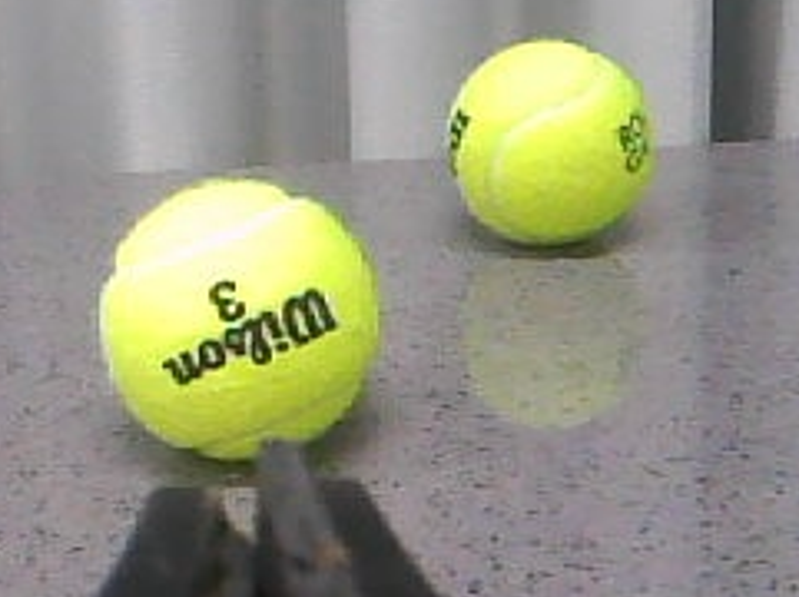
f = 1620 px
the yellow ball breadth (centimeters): 7
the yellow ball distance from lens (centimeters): 37
